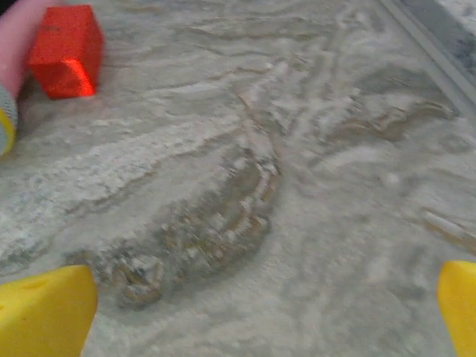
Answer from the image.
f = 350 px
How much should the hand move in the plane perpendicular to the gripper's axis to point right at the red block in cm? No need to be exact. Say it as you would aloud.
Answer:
left by twelve centimetres, up by four centimetres
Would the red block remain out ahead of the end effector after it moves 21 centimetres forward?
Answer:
nope
